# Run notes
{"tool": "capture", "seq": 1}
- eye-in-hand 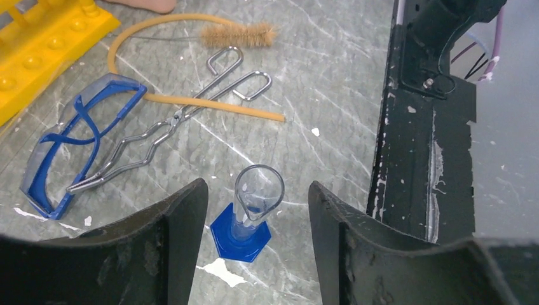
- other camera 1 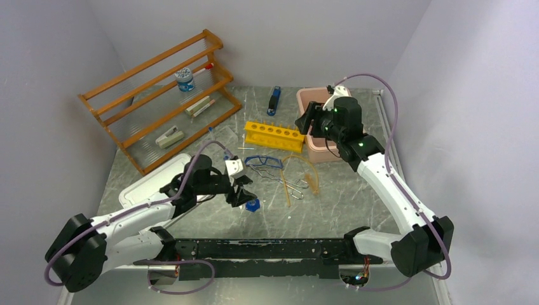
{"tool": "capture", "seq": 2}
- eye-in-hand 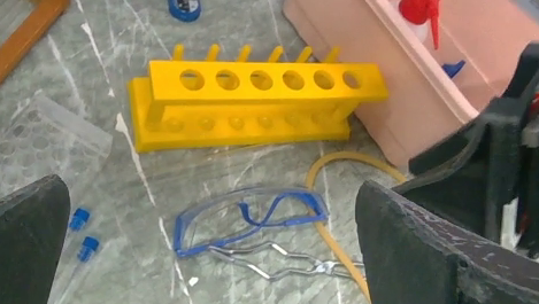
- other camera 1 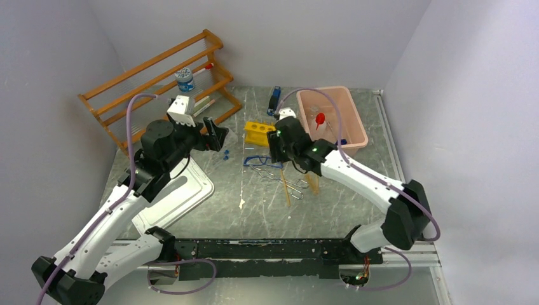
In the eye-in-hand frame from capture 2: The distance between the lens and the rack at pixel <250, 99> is 16.9 inches.
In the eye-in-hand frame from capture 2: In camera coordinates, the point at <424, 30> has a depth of 20.7 inches.
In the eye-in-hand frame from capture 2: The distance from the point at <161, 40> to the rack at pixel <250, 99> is 6.5 inches.
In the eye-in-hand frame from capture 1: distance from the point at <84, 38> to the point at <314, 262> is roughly 13.5 inches
